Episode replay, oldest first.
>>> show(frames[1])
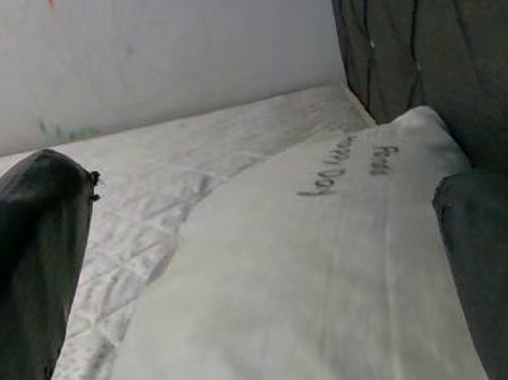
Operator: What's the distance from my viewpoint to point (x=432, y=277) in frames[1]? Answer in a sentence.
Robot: The image puts point (x=432, y=277) in frames[1] at a depth of 336mm.
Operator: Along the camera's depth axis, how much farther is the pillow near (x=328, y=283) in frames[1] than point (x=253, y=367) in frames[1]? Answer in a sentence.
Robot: Depth-wise, the pillow near (x=328, y=283) in frames[1] exceeds point (x=253, y=367) in frames[1] by 52mm.
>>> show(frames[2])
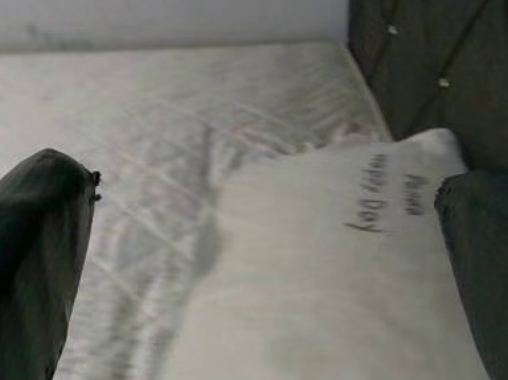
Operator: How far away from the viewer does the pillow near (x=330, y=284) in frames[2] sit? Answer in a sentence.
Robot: The estimated depth of the pillow near (x=330, y=284) in frames[2] from the camera is 456mm.
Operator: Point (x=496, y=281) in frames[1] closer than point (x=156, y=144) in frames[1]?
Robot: Yes
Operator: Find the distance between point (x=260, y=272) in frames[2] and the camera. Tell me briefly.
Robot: Measured from the camera, point (x=260, y=272) in frames[2] is 479mm away.
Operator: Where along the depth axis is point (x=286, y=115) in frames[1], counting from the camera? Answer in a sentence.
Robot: Along the camera's viewing axis, point (x=286, y=115) in frames[1] is 1262mm out.
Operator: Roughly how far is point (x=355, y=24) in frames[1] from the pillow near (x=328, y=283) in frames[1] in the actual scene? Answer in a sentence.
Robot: The pillow near (x=328, y=283) in frames[1] lies at a distance from point (x=355, y=24) in frames[1] of about 821mm.
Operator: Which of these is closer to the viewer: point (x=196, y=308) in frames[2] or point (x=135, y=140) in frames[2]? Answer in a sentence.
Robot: Of the two, point (x=196, y=308) in frames[2] and point (x=135, y=140) in frames[2], the one nearest the camera is point (x=196, y=308) in frames[2].
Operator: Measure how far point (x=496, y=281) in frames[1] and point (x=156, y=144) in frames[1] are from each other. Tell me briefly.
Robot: Straight-line distance, point (x=496, y=281) in frames[1] to point (x=156, y=144) in frames[1]: 1246mm.
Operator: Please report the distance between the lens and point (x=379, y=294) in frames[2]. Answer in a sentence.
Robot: The camera sees point (x=379, y=294) in frames[2] at a depth of 456mm.
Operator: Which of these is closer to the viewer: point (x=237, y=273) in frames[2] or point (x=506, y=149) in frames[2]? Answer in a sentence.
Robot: When point (x=237, y=273) in frames[2] and point (x=506, y=149) in frames[2] are compared by distance to the camera, the closer is point (x=237, y=273) in frames[2].
